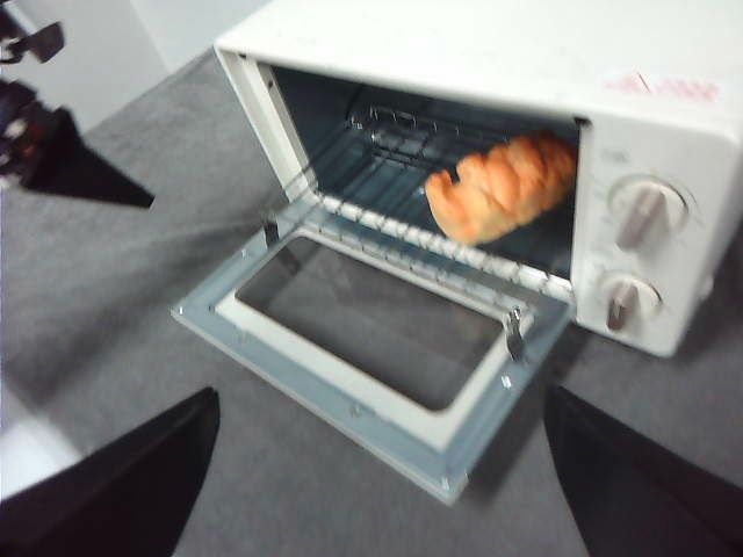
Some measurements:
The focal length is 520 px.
Question: Gripper-to-orange-tan bread alignment offset, please.
Answer: 3.8 inches right and 0.3 inches up

Question: State whether the oven appears left or right of the gripper.
Answer: Right

Question: Distance from the jaw tips to the orange-tan bread along the approach axis?
Answer: Around 9.8 inches

